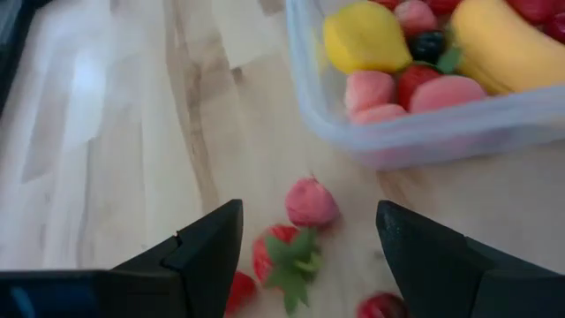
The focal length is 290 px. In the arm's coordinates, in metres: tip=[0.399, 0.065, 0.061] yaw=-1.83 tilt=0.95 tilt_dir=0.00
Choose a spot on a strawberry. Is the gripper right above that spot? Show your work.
Strawberry: at (283, 260)
Going straight down, the gripper lands at: (339, 247)
Gap right in the image ≈ -0.022 m
Gap up in the image ≈ -0.010 m
Image right, in the arm's axes = (cos(yaw), sin(yaw)) = (cos(-1.83), sin(-1.83)) = (-0.256, -0.967)
Image up, in the arm's axes = (-sin(yaw), cos(yaw)) = (0.967, -0.256)
Move = gap right × image right + gap up × image up = -0.022 × (-0.256, -0.967) + (-0.010) × (0.967, -0.256) = (-0.004, 0.024) m
Goal = tip + move = (0.399, 0.065) + (-0.004, 0.024) = (0.395, 0.089) m
Distance to move = √((-0.004)² + 0.024²) = 0.024 m
Lined up (within 0.02 m)? 0.024 ≥ 0.02, so no
